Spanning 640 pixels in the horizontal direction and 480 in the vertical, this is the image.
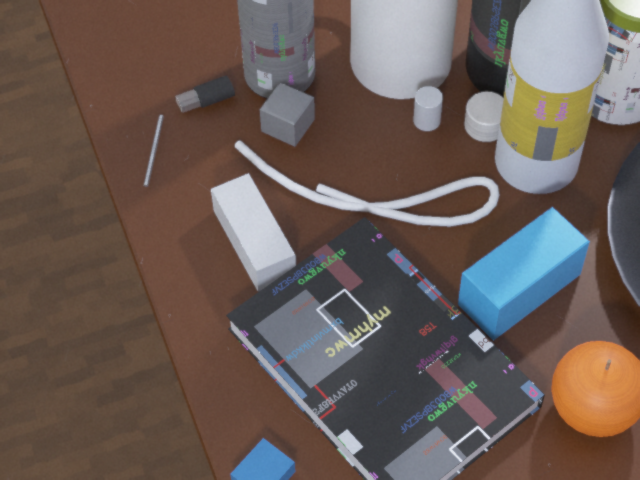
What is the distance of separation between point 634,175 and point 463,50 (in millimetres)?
171

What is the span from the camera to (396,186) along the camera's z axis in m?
1.014

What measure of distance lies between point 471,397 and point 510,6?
26.7 cm

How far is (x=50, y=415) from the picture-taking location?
67.81 inches

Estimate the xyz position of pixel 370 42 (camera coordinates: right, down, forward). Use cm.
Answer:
(3.6, -14.1, 101.5)

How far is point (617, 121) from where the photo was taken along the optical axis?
3.381 feet

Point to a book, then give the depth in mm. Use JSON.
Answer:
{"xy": [384, 361], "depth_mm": 918}

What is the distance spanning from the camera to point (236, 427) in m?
0.916

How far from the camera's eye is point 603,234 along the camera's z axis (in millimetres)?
990

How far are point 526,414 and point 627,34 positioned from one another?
26.4 cm

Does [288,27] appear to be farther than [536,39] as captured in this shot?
Yes

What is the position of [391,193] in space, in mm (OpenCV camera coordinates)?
(51, -33, 1011)

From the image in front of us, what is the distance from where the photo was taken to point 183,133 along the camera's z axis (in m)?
1.042

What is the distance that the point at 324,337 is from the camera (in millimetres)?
928

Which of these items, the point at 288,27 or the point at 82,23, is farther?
the point at 82,23

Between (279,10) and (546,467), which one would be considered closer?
(546,467)

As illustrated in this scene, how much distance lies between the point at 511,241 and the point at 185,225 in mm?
229

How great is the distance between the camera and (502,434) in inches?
35.83
